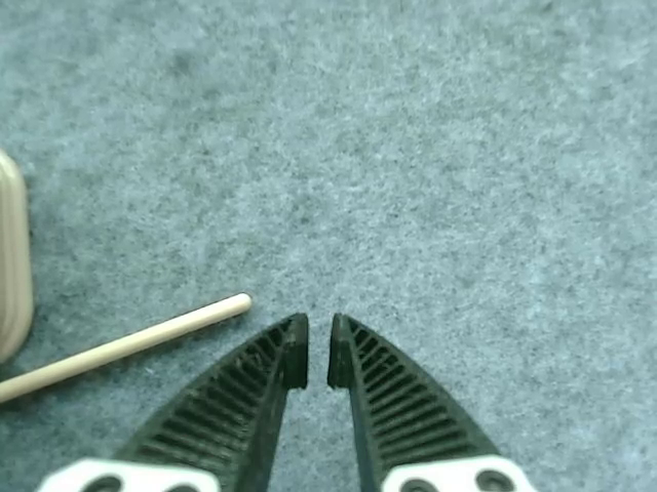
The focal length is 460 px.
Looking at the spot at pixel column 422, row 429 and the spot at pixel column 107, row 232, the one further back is the spot at pixel column 107, row 232.
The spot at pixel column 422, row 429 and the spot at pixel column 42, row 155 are 0.222 m apart.
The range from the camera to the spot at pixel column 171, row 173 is 0.226 m.
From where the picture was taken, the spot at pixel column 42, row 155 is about 0.227 m away.
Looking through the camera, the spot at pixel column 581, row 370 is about 0.217 m away.
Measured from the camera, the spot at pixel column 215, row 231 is 0.223 m away.
